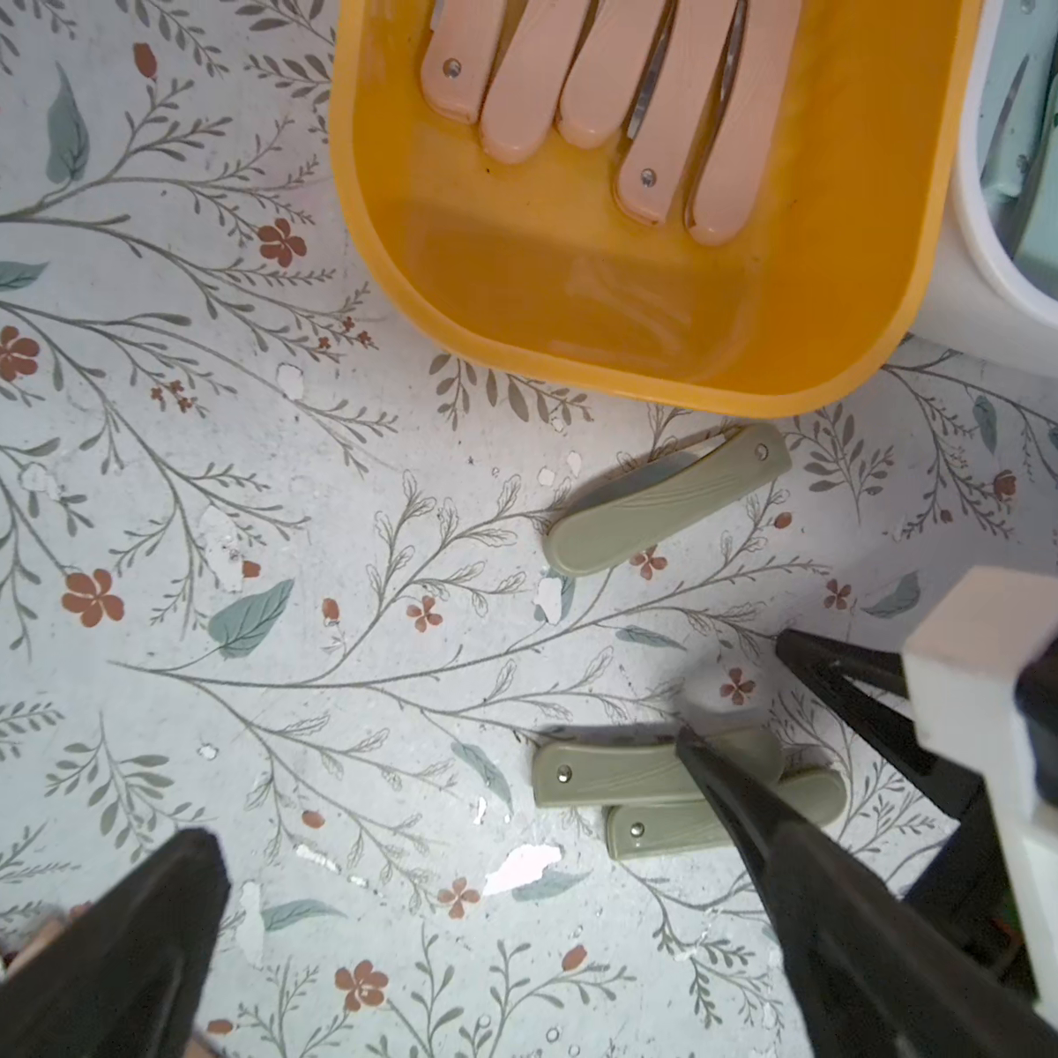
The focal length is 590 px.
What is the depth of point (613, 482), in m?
0.222
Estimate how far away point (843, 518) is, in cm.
23.6
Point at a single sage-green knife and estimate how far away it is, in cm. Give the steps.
Pixel: (668, 500)
Edges: (548, 559), (780, 433)
Size in the image = sqrt((780 - 548)**2 + (559 - 433)**2) = 264 px
True size ~ 10.1 cm
Depth = focal length * true size / size in the image = 590 * 10.1 / 264 = 22.6 cm
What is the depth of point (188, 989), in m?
0.085
